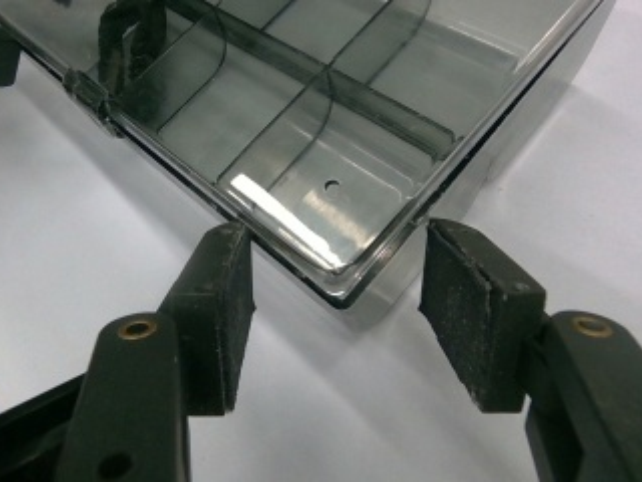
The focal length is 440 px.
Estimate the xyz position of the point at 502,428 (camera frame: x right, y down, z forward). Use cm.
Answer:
(4.9, 5.1, 11.8)

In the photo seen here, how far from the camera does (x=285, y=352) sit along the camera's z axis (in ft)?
0.45

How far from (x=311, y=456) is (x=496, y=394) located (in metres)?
0.07

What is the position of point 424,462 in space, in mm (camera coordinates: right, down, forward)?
(28, 60, 118)

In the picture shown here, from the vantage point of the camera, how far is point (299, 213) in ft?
0.50

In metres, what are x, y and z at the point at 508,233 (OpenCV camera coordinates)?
(0.059, -0.002, 0.139)

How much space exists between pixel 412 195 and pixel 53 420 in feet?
0.26

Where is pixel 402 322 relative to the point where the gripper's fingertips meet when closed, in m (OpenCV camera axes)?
(0.018, 0.018, 0.022)

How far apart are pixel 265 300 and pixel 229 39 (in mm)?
107

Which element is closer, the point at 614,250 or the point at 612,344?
the point at 612,344

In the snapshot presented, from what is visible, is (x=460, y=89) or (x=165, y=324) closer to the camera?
(x=165, y=324)

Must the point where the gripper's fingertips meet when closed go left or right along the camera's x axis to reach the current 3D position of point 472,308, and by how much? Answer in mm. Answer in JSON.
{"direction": "right", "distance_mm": 20}

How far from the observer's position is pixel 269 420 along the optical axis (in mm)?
130

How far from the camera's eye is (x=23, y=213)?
0.18 m

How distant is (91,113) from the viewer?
13.1cm

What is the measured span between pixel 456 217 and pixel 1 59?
0.528 feet

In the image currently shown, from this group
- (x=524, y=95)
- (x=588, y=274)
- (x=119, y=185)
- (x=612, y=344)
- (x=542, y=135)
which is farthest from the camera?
(x=119, y=185)

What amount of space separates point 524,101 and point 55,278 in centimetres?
17.1

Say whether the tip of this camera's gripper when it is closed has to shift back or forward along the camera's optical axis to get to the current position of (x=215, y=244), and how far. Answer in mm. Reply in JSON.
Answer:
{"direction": "back", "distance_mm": 28}

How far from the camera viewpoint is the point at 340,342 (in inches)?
5.32

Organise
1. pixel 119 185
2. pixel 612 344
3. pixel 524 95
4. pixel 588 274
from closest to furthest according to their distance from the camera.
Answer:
pixel 612 344
pixel 524 95
pixel 588 274
pixel 119 185

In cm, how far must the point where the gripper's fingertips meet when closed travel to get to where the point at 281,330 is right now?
4.1

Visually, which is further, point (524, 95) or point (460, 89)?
point (460, 89)

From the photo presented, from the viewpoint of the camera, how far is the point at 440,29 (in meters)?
0.17

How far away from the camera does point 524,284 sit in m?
0.07

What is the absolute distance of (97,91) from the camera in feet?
0.42

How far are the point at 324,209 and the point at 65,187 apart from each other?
11.4 centimetres
